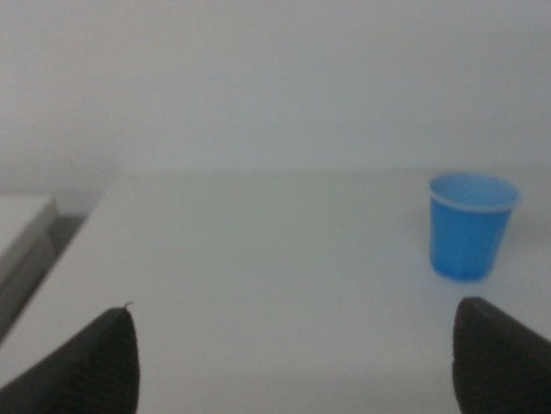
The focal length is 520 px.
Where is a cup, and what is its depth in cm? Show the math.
Pixel: (471, 224)
Edge pixels: (431, 226), (505, 226)
Span in the image = 505 − 431 = 74 px
Real span ≈ 5.8 cm
Distance from the camera = focal length × real span ÷ span in the image = 520 × 5.8 ÷ 74 = 40.8 cm
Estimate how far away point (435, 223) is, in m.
0.439
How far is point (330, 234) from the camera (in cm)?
50.5
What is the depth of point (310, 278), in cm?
44.0
